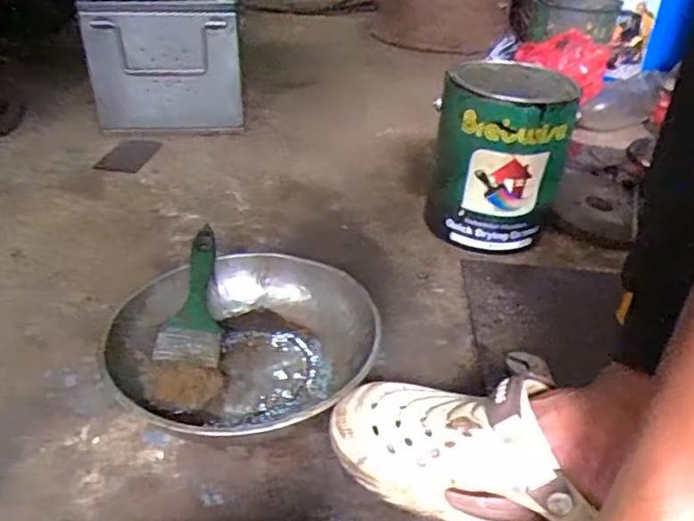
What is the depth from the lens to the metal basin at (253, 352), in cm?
60.2
